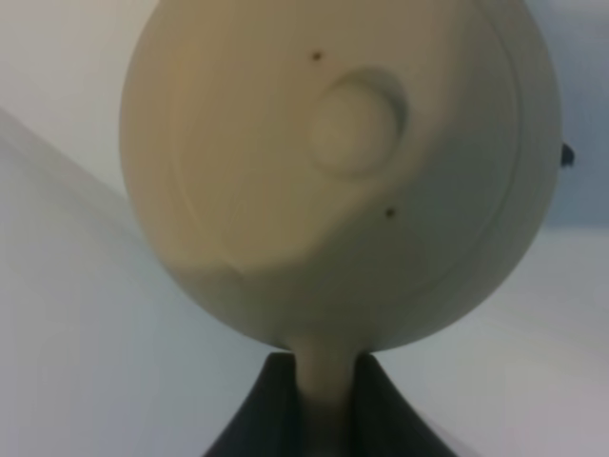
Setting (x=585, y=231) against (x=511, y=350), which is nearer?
(x=585, y=231)

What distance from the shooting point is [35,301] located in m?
0.44

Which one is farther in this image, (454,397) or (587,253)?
(454,397)

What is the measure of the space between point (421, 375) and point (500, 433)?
0.06 m

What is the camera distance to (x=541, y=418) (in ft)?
0.99

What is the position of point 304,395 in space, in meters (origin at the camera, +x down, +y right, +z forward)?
(0.030, -0.001, 0.105)

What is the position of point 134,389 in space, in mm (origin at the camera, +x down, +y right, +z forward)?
(118, -130, 431)

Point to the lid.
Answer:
(352, 123)

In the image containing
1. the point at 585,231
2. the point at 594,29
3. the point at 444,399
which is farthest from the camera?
the point at 444,399

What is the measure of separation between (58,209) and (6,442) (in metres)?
0.17

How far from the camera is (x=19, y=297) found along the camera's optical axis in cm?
43.6

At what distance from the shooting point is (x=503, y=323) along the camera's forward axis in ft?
0.87

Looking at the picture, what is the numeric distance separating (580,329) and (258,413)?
184 millimetres

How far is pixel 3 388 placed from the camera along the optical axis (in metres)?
0.42

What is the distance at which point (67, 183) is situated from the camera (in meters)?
0.46

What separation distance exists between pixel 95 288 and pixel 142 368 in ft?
0.23

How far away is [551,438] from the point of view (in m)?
0.31

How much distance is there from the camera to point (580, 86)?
164 millimetres
